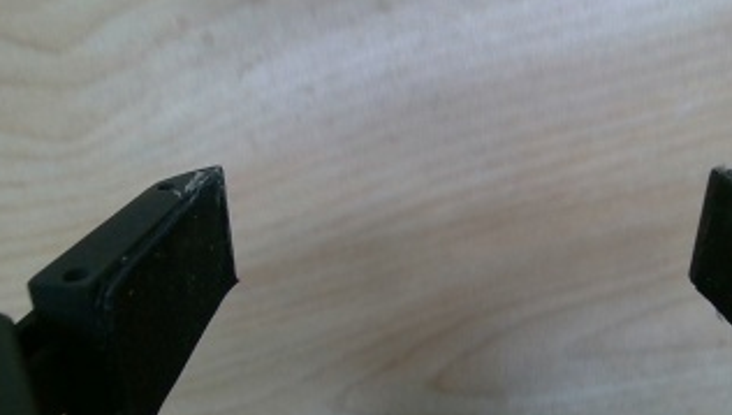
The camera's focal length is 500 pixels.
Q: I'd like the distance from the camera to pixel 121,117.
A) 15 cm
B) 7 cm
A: A
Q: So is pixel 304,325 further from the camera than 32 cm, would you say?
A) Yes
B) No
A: B
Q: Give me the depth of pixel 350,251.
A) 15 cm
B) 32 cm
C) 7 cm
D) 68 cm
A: A
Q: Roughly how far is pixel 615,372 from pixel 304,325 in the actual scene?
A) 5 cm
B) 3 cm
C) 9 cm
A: C
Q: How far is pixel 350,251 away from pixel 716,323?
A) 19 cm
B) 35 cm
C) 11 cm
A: C
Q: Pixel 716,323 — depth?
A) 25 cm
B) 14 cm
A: B
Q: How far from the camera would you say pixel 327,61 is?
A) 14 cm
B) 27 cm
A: A
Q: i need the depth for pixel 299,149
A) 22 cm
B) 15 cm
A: B
